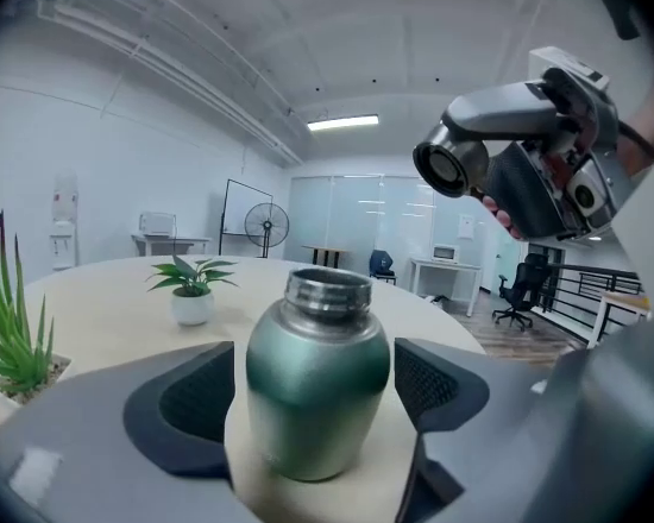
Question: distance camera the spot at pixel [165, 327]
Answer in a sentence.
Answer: In this image, the depth of the spot at pixel [165, 327] is roughly 0.6 ft.

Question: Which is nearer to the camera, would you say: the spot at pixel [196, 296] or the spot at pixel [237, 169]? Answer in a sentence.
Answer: In this photo, of the spot at pixel [196, 296] and the spot at pixel [237, 169], the one closer to the camera is the spot at pixel [196, 296].

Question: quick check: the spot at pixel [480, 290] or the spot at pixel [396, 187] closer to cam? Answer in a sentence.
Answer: In the comparison between the spot at pixel [480, 290] and the spot at pixel [396, 187], the closer to the camera is the spot at pixel [396, 187].

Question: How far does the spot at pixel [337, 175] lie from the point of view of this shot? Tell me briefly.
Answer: The depth of the spot at pixel [337, 175] is 11.8 ft.

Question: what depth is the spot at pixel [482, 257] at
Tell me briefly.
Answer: The depth of the spot at pixel [482, 257] is 9.2 ft.

